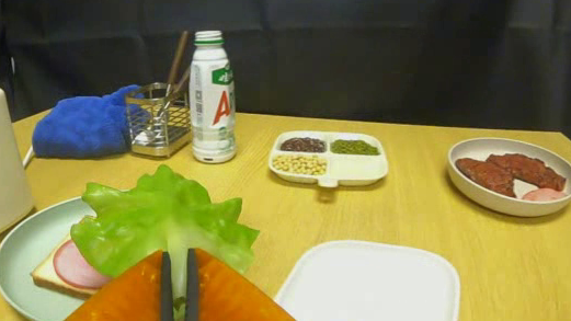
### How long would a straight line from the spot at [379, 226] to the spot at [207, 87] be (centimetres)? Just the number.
30.2

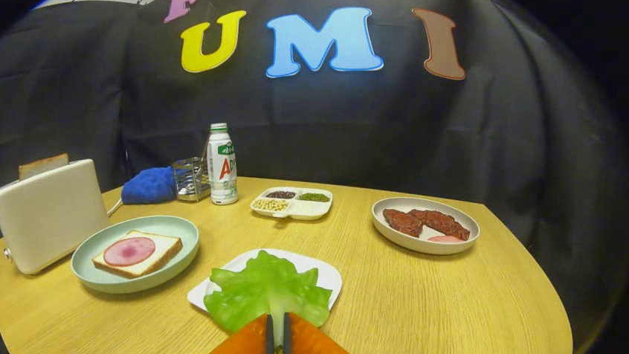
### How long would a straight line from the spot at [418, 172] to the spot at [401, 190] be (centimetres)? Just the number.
8.3

